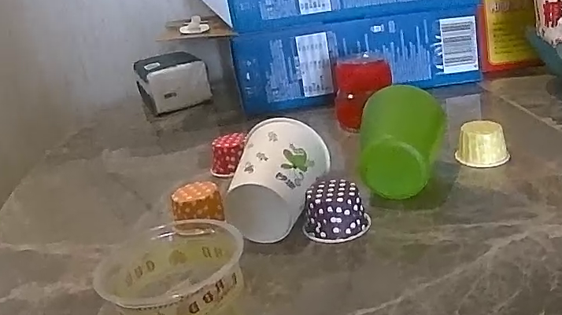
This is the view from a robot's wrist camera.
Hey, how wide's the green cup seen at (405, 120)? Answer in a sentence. The real width of the green cup seen at (405, 120) is roughly 6.4 centimeters.
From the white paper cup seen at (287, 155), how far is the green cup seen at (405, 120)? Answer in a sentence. As the crow flies, the white paper cup seen at (287, 155) to the green cup seen at (405, 120) is 9.8 centimeters.
